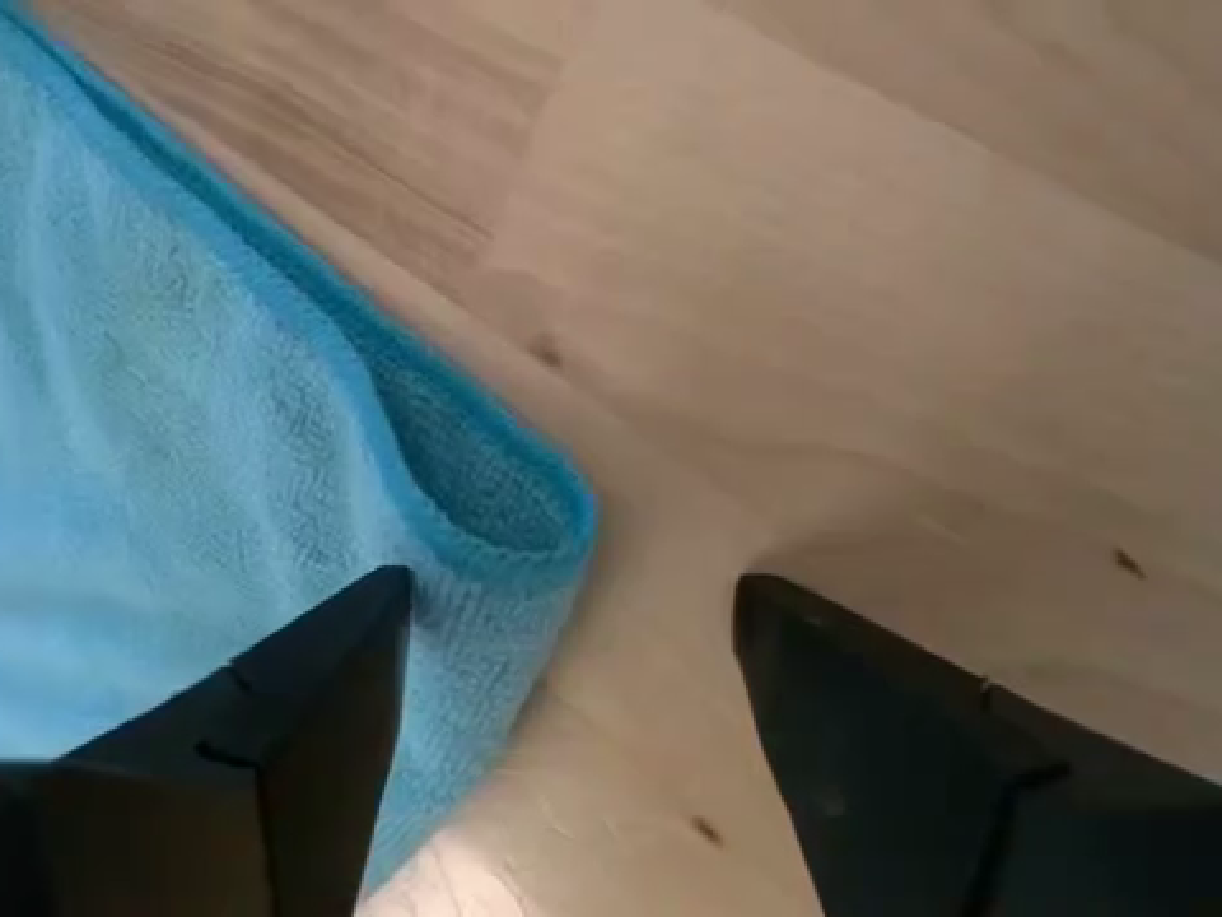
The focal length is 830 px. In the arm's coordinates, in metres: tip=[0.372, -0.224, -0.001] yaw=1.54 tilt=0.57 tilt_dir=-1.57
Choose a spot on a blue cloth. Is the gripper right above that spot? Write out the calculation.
Blue cloth: pixel (166, 436)
Where the gripper would land: (579, 610)
Offset right in the image ≈ -0.076 m
Offset up in the image ≈ 0.013 m
Image right, in the arm's axes = (cos(yaw), sin(yaw)) = (cos(1.54), sin(1.54)) = (0.031, 1.000)
Image up, in the arm's axes = (-sin(yaw), cos(yaw)) = (-1.000, 0.031)
Move = offset right × image right + offset up × image up = -0.076 × (0.031, 1.000) + 0.013 × (-1.000, 0.031) = (-0.015, -0.076) m
New position = tip + move = (0.372, -0.224) + (-0.015, -0.076) = (0.357, -0.300) m
Length of the move = √((-0.015)² + (-0.076)²) = 0.077 m
Lined up (within 0.02 m)? 0.077 ≥ 0.02, so no
